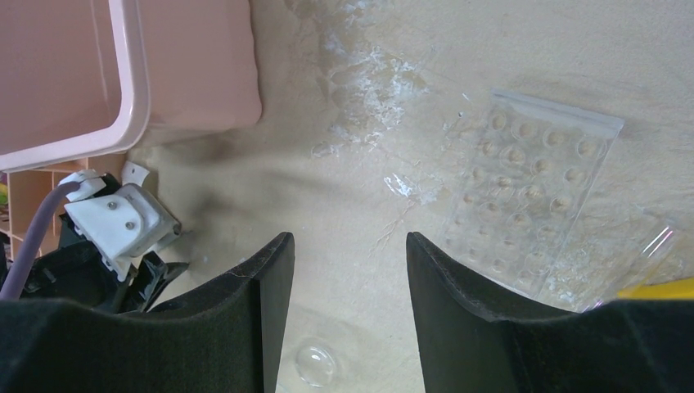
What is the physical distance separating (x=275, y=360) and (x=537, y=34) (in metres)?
0.252

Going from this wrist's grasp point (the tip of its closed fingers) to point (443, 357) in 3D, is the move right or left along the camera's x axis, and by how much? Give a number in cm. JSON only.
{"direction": "right", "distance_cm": 2.4}

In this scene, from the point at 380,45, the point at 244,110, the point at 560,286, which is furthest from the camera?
the point at 244,110

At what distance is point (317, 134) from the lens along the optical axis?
0.316 metres

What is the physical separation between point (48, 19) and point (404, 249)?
0.397m

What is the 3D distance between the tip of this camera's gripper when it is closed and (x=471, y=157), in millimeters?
151

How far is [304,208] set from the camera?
33.1 centimetres

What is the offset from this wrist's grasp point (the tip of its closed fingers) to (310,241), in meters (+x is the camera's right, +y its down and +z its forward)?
(-0.039, 0.021, 0.183)

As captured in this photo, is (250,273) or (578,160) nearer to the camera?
(250,273)

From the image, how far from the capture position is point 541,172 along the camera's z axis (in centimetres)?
24.3

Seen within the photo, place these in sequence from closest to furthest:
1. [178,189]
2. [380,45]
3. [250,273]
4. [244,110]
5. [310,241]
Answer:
[250,273] < [380,45] < [244,110] < [310,241] < [178,189]

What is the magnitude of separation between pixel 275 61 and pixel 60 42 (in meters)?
0.216

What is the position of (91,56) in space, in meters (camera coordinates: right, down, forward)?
(-0.275, -0.153, 0.367)

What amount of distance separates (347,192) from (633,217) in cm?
20.4

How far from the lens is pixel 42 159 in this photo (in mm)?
248

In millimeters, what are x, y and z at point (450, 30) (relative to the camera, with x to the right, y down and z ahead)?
(71, -126, 259)

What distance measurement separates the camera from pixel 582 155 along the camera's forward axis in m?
0.232

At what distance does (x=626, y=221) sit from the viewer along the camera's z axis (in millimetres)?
226

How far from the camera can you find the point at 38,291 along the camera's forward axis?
25.3 centimetres

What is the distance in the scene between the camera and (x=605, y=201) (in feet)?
0.754

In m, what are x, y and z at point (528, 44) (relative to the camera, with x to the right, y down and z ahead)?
(0.118, -0.107, 0.238)

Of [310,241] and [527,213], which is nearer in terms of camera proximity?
[527,213]

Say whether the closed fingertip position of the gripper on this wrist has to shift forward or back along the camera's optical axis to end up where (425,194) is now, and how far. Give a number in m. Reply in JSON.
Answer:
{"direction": "forward", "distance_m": 0.131}

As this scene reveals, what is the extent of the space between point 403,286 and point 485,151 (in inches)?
4.98

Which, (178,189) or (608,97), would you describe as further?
(178,189)

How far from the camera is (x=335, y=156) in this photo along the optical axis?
311 millimetres

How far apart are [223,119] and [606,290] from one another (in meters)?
0.307
